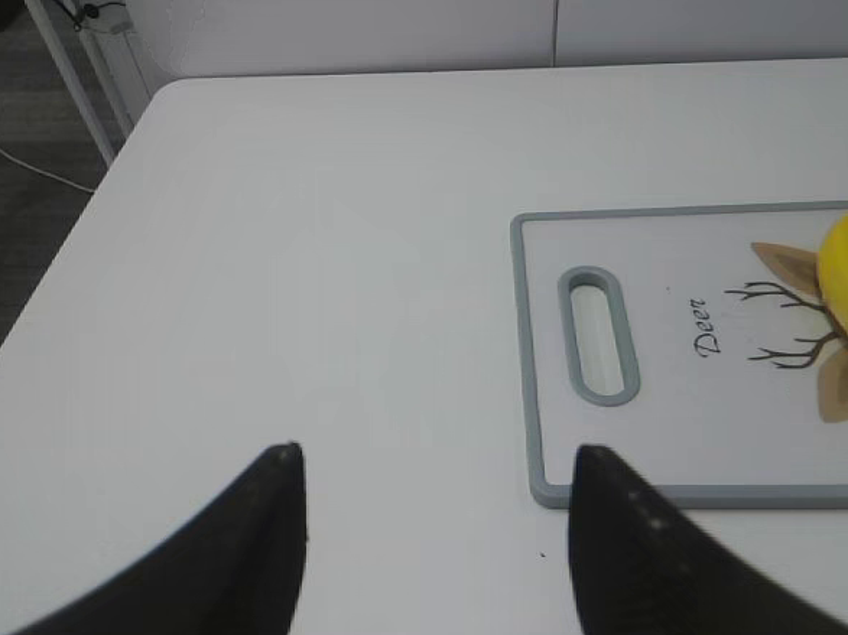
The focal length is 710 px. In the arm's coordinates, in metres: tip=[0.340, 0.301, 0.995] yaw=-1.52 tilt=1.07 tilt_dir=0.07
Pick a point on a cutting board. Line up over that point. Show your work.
Cutting board: at (681, 420)
Going straight down, the gripper lands: below the picture
Gap right in the picture ≈ 0.133 m
Gap up in the picture ≈ 0.161 m
Picture right, in the arm's axes = (cos(yaw), sin(yaw)) = (cos(-1.52), sin(-1.52)) = (0.051, -0.999)
Picture up, in the arm's axes = (-sin(yaw), cos(yaw)) = (0.999, 0.051)
Move = gap right × picture right + gap up × picture up = 0.133 × (0.051, -0.999) + 0.161 × (0.999, 0.051) = (0.168, -0.125) m
Goal = tip + move = (0.340, 0.301) + (0.168, -0.125) = (0.508, 0.176) m
Distance to move = √(0.168² + (-0.125)²) = 0.209 m
Lined up already (within 0.02 m)? 0.209 ≥ 0.02, so no
